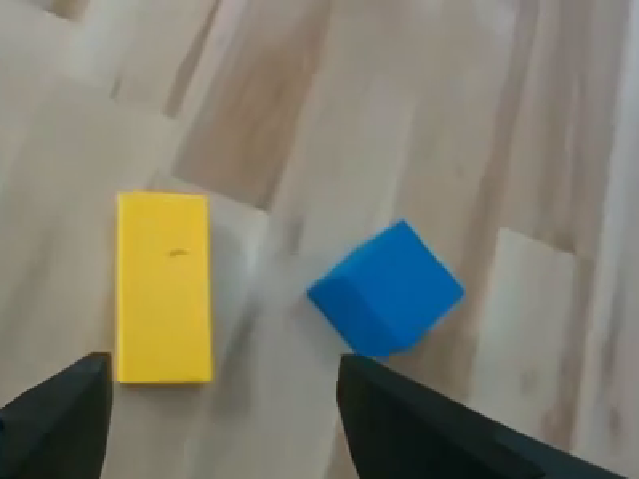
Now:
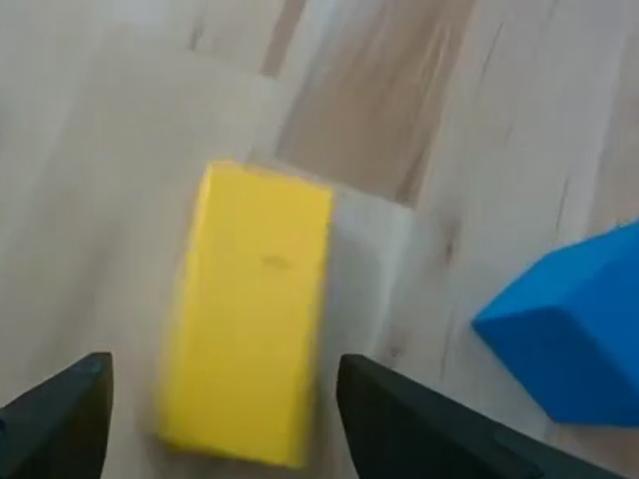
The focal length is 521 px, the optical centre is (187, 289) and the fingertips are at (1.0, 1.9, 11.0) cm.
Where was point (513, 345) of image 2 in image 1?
[330, 305]
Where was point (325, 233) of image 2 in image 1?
[207, 232]
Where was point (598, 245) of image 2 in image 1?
[377, 236]
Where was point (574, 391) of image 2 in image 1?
[364, 334]
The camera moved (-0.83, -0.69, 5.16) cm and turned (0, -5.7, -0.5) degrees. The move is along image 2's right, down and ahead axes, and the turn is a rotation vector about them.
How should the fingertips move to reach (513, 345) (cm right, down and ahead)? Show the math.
Match in image 1: (330, 305)
Lens distortion: small
Corrected for the turn = (330, 305) rotated by (0, 5.7, 0.5) degrees = (387, 307)
Disparity in x = 387 - 513 = -126 px
Pixels from centre = 387 - 187 = 200 px
Depth = (focal length * move right - pixels from centre * move ahead) / disparity = (521 * (-0.83) - 200 * 5.16) / (-126) = (-432.43 - 1032) / (-126) = -1464.43 / (-126) = 11.6 cm
Right of the camera = (x - centre x) * depth / focal length = (513 - 187) * 11.6 / 521 = 7.3 cm
Down from the camera = (y - centre y) * depth / focal length = (345 - 289) * 11.6 / 521 = 1.2 cm
Offset = (right, down, depth) - fingertips = (7.3, 1.2, 11.6) - (1.0, 1.9, 11.0) = (6.3, -0.7, 0.6) cm
Would the fingertips close on that exact spot? no
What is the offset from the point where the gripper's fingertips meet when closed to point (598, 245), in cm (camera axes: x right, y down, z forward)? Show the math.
Match in image 1: (377, 236)
Lens distortion: small
Corrected for the turn = (377, 236) rotated by (0, 5.7, 0.5) degrees = (439, 236)
Disparity in x = 439 - 598 = -159 px
Pixels from centre = 439 - 187 = 252 px
Depth = (focal length * move right - pixels from centre * move ahead) / disparity = (521 * (-0.83) - 252 * 5.16) / (-159) = (-432.43 - 1300.32) / (-159) = -1732.75 / (-159) = 10.9 cm
Right of the camera = (x - centre x) * depth / focal length = (598 - 187) * 10.9 / 521 = 8.6 cm
Down from the camera = (y - centre y) * depth / focal length = (245 - 289) * 10.9 / 521 = -0.9 cm
Offset = (right, down, depth) - fingertips = (8.6, -0.9, 10.9) - (1.0, 1.9, 11.0) = (7.6, -2.8, -0.1) cm
Would the fingertips close on that exact spot? no
